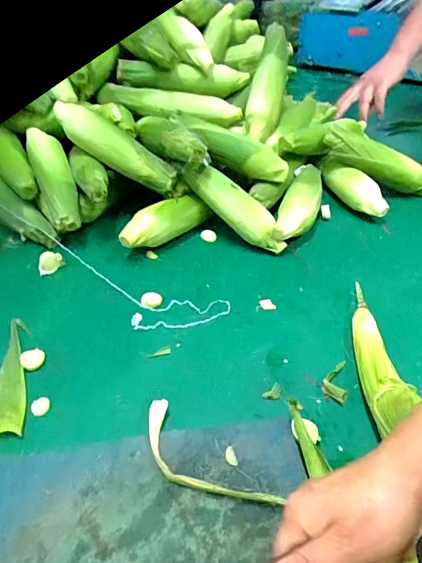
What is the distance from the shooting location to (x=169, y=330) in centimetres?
55.4

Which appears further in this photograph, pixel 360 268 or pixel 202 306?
pixel 360 268

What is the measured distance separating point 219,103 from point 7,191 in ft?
1.27

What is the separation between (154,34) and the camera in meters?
0.73

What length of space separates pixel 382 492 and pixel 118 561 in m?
0.23

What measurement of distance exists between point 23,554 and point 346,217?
64.0cm

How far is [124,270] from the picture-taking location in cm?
63.3

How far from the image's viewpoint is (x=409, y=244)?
0.69 m

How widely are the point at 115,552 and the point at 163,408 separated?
0.449 feet

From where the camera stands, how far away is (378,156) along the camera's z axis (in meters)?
0.75

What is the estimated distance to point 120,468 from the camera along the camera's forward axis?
0.41 metres

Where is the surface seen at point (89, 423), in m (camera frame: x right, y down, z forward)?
(-0.131, 0.153, 0.453)

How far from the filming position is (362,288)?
1.985 ft

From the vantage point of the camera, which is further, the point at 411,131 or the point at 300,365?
the point at 411,131

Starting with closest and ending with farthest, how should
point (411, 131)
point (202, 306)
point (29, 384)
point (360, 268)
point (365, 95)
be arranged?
point (29, 384) < point (202, 306) < point (360, 268) < point (365, 95) < point (411, 131)

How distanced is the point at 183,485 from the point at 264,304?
0.27 meters

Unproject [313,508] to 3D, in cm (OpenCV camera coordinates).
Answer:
(6.6, 14.6, 27.1)

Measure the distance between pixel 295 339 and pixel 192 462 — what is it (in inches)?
8.37

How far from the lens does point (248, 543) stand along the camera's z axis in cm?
35.8

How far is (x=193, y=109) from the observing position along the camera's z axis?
740mm

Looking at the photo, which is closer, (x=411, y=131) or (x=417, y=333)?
(x=417, y=333)

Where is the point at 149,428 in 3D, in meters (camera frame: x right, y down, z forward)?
(-0.064, 0.151, 0.434)

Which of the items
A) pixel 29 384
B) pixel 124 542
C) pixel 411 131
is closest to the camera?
pixel 124 542
